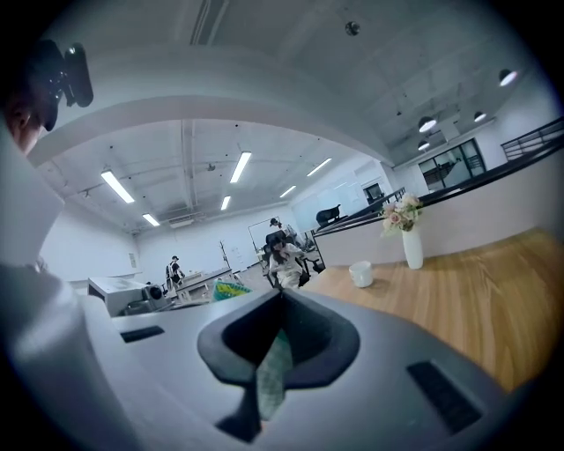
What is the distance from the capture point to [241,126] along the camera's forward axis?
2.378 meters

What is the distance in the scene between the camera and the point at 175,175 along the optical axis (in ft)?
9.132

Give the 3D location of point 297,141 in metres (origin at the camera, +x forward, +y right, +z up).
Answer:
(3.477, 0.463, 2.361)

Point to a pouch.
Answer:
(273,367)

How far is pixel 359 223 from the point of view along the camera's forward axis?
67.2cm

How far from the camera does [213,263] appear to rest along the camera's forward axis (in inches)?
187.50

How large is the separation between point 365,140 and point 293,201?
353.9cm

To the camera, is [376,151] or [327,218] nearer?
[327,218]

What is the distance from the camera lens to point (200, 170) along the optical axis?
3097mm

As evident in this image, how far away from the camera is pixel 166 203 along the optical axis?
372.7 centimetres

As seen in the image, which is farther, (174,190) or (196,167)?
(174,190)

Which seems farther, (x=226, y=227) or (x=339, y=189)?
(x=226, y=227)

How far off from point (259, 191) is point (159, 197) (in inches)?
140.51

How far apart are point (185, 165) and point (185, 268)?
379.7cm

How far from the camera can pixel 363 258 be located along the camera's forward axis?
67.4 cm

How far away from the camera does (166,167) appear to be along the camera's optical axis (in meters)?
2.321

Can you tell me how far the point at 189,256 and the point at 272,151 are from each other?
481.4 cm

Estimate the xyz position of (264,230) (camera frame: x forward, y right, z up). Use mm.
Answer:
(4532, -575, -268)
